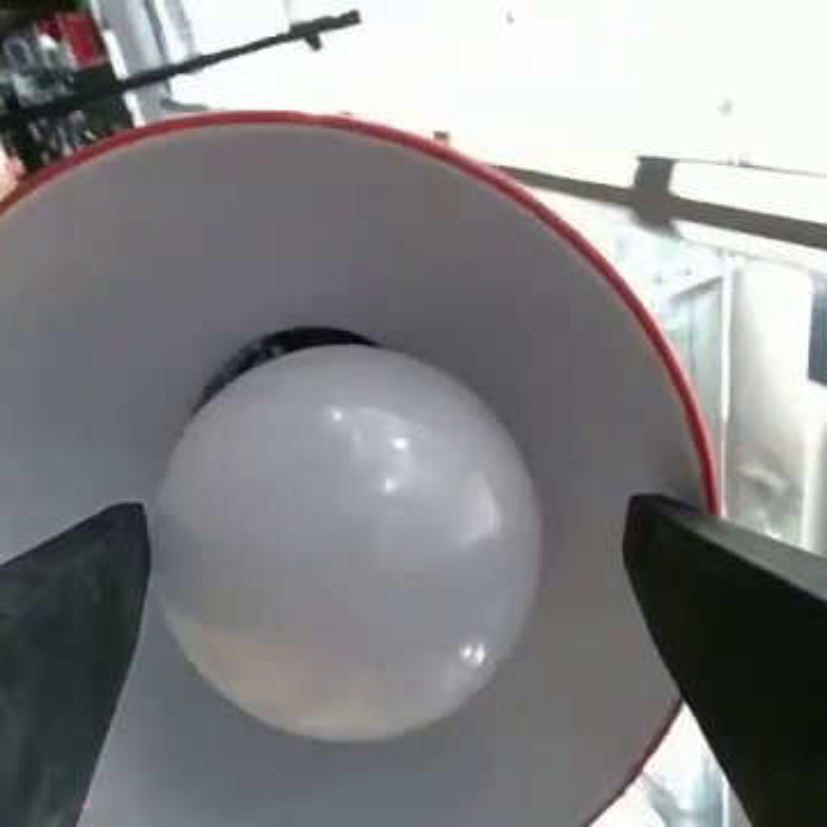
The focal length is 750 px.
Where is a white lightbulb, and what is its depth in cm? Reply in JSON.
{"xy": [350, 538], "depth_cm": 10.1}
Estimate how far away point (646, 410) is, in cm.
10.4
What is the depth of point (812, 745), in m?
0.073
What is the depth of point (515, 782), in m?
0.122
